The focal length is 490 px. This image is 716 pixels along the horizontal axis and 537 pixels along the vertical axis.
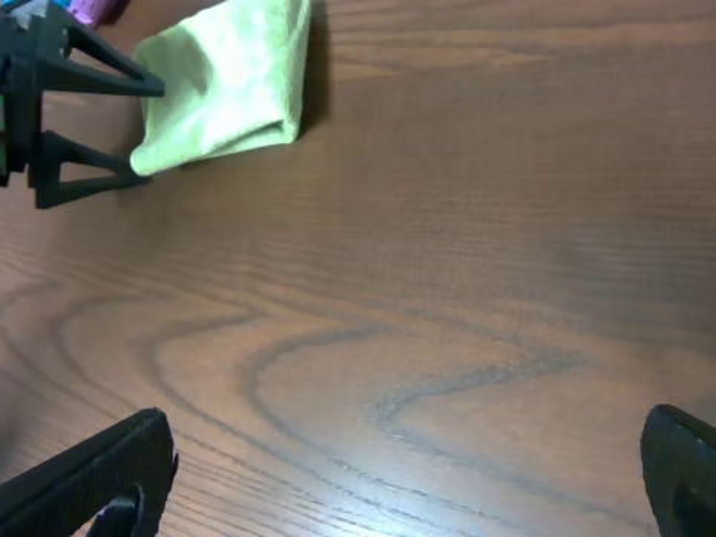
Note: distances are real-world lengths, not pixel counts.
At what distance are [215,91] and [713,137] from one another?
319 mm

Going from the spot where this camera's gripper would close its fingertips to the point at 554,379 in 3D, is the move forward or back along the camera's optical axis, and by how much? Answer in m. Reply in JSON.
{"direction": "forward", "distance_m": 0.136}

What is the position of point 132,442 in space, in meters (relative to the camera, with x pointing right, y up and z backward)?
(-0.039, -0.030, -0.087)

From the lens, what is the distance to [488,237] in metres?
0.268

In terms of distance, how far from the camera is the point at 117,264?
1.325ft

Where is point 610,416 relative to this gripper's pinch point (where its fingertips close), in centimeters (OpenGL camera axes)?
(10.9, -3.4, -12.0)

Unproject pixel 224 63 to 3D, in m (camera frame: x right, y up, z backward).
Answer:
(-0.097, 0.151, -0.364)

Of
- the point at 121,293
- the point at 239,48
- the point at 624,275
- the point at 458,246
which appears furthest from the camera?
the point at 121,293

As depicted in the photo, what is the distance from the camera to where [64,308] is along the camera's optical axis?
16.44 inches

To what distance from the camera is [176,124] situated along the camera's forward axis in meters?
0.366

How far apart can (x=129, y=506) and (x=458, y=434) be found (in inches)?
7.28

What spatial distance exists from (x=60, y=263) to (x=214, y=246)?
6.72 inches

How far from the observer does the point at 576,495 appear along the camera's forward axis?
8.33 inches

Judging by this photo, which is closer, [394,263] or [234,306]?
[394,263]

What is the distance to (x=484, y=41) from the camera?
0.309 metres

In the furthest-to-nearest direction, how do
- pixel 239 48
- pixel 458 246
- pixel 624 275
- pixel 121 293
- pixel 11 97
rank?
pixel 121 293
pixel 239 48
pixel 11 97
pixel 458 246
pixel 624 275

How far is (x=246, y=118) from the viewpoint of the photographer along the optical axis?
0.337 metres

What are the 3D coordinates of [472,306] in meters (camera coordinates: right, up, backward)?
(0.063, -0.021, -0.260)

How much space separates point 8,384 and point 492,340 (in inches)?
15.73

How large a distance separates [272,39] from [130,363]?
253 mm

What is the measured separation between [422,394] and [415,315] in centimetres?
4.4

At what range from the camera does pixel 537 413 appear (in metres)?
0.229

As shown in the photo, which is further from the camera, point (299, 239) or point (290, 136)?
point (290, 136)

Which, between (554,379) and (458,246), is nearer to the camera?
(554,379)

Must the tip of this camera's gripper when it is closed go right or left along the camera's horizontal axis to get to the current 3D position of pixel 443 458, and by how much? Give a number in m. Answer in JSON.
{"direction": "right", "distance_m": 0.036}

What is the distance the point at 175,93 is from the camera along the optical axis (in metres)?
0.386

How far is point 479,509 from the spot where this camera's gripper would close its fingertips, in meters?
0.165
